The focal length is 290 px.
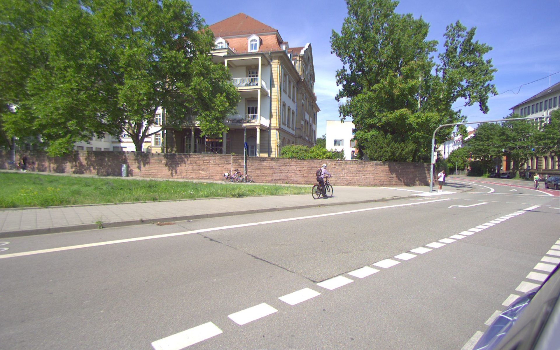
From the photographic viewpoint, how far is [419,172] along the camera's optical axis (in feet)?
97.0

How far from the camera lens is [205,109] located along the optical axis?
2651 cm

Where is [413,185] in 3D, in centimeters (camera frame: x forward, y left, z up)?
(2878, -1361, -133)

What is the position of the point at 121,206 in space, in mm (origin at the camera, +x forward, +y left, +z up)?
(9717, 5202, -1134)

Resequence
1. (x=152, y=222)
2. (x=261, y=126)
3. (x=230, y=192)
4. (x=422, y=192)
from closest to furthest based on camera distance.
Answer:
1. (x=152, y=222)
2. (x=230, y=192)
3. (x=422, y=192)
4. (x=261, y=126)

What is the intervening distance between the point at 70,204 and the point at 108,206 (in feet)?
3.74

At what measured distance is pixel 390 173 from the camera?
1078 inches

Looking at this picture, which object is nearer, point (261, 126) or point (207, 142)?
point (261, 126)

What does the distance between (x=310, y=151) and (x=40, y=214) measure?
2028cm

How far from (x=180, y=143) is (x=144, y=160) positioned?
13972mm

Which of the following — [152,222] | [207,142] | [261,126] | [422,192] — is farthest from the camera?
[207,142]

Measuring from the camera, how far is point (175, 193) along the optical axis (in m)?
13.8

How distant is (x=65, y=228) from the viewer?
691 cm

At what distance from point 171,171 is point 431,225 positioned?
22.7 metres

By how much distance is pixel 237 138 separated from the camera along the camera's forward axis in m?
38.3

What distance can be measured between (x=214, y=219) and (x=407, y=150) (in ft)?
71.8

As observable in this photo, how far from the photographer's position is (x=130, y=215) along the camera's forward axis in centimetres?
845

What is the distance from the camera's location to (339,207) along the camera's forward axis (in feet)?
41.2

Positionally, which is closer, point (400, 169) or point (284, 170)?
point (284, 170)

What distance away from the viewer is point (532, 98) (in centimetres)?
7298

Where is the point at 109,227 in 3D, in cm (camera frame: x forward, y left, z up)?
(741, 427, -137)

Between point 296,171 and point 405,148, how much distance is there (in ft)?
34.1

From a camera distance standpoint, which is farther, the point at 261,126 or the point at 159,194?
the point at 261,126
